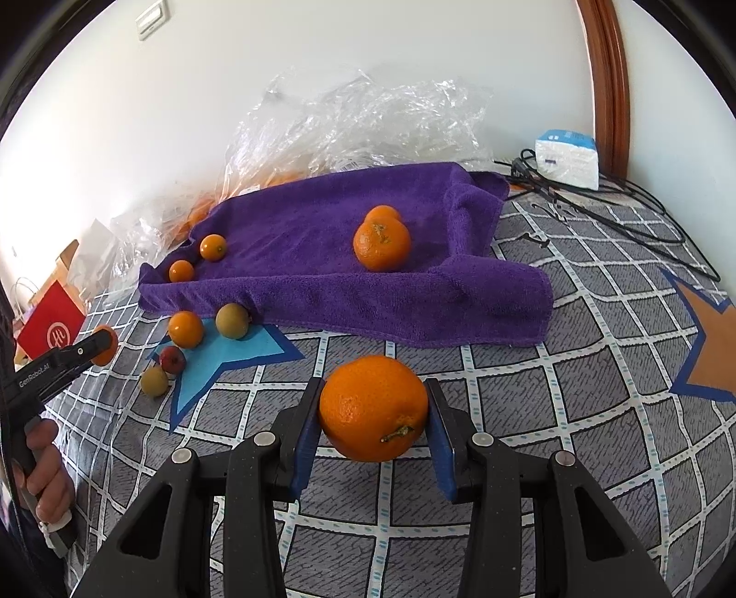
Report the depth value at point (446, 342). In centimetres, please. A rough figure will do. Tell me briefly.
Looking through the camera, point (446, 342) is about 15 cm away.

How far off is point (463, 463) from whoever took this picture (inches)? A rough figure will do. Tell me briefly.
The estimated depth of point (463, 463) from the camera is 3 in.

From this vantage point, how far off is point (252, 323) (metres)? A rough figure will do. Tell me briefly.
Relative to the camera, point (252, 323) sits at a depth of 0.21 m.

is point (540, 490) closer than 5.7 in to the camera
Yes.

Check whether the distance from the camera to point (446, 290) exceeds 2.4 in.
Yes.

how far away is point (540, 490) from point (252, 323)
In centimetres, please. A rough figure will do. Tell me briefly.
The estimated distance from point (540, 490) to point (252, 323) is 21 cm.

